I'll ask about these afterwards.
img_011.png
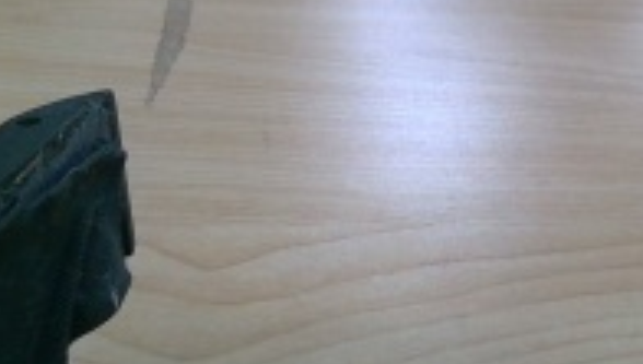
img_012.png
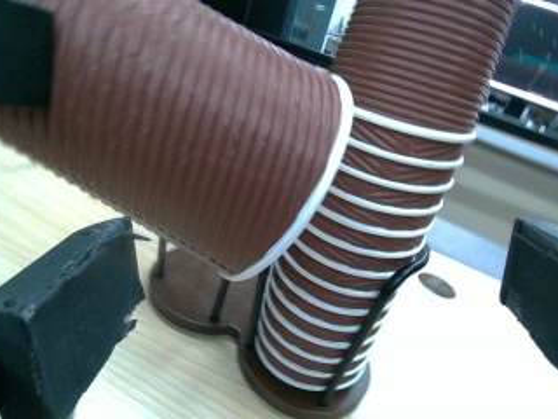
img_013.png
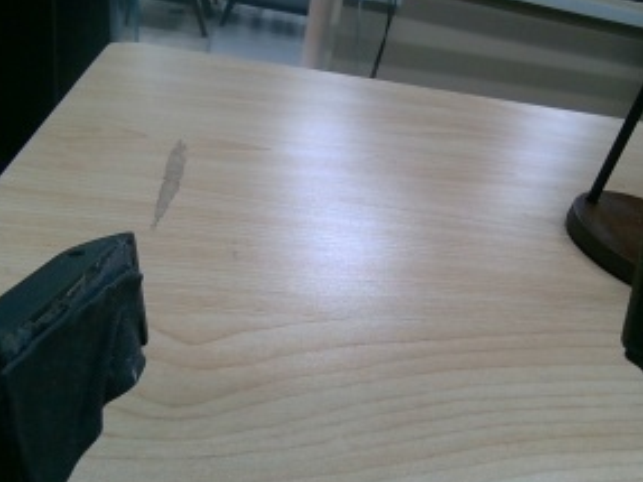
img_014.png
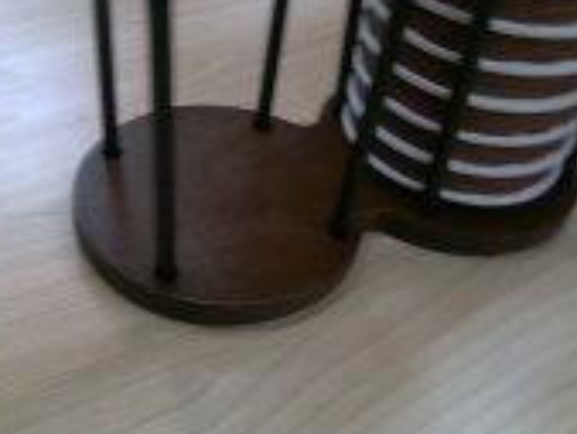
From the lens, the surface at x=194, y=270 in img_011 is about 172 millimetres away.
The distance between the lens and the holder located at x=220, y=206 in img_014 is 270 millimetres.
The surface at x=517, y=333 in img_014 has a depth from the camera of 264 millimetres.
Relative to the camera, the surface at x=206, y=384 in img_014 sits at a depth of 229 millimetres.
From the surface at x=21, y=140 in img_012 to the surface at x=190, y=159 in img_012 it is 53 millimetres.
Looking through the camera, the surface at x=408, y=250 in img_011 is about 182 millimetres away.
